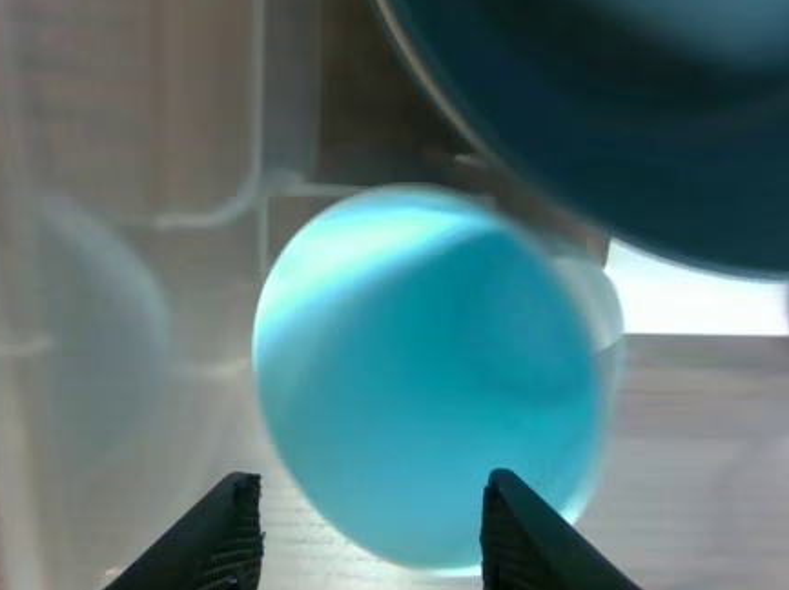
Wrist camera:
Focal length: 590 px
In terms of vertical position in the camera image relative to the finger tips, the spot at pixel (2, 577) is further down.
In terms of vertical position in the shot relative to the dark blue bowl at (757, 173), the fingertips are further down.
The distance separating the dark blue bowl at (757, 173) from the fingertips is 118 mm.
